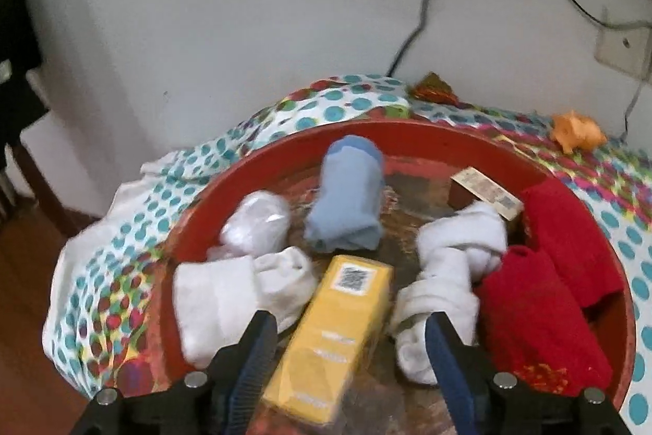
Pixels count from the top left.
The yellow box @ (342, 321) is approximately 3.4 cm in width.
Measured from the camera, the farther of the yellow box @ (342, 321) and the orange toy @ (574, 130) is the orange toy.
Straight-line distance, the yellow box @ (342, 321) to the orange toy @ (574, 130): 35.9 cm.
